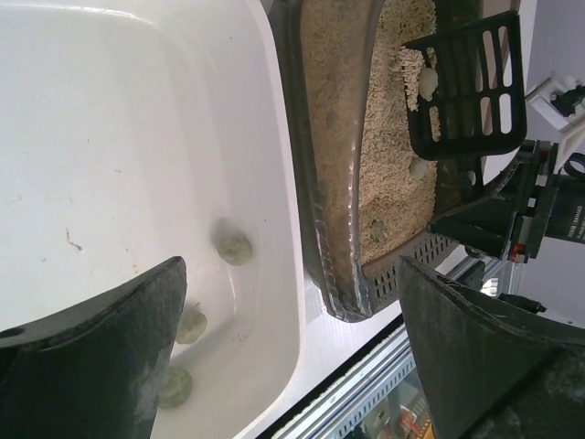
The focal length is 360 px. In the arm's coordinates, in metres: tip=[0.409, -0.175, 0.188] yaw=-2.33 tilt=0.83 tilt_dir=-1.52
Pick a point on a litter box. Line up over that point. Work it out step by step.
Litter box: at (144, 132)
Spot straight below the gripper: (160, 190)
Error right in the picture: about -0.007 m
Error up in the picture: about 0.045 m
Picture right, in the arm's axes = (cos(yaw), sin(yaw)) = (cos(-2.33), sin(-2.33)) = (-0.688, -0.725)
Picture up, in the arm's axes = (-sin(yaw), cos(yaw)) = (0.725, -0.688)
Move = error right * picture right + error up * picture up = -0.007 * (-0.688, -0.725) + 0.045 * (0.725, -0.688) = (0.037, -0.026) m
New position = tip + move = (0.409, -0.175) + (0.037, -0.026) = (0.446, -0.201) m
Length of the move = sqrt(0.037^2 + (-0.026)^2) = 0.045 m
Already lined up (within 0.02 m)? 0.045 >= 0.02, so no
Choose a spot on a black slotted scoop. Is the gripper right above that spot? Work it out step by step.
Black slotted scoop: at (473, 95)
Spot straight below the gripper: (160, 190)
Error right in the picture: about 0.249 m
Error up in the picture: about 0.071 m
Picture right, in the arm's axes = (cos(yaw), sin(yaw)) = (cos(-2.33), sin(-2.33)) = (-0.688, -0.725)
Picture up, in the arm's axes = (-sin(yaw), cos(yaw)) = (0.725, -0.688)
Move = error right * picture right + error up * picture up = 0.249 * (-0.688, -0.725) + 0.071 * (0.725, -0.688) = (-0.120, -0.229) m
New position = tip + move = (0.409, -0.175) + (-0.120, -0.229) = (0.289, -0.404) m
Length of the move = sqrt((-0.120)^2 + (-0.229)^2) = 0.259 m
Lined up (within 0.02 m)? 0.259 >= 0.02, so no
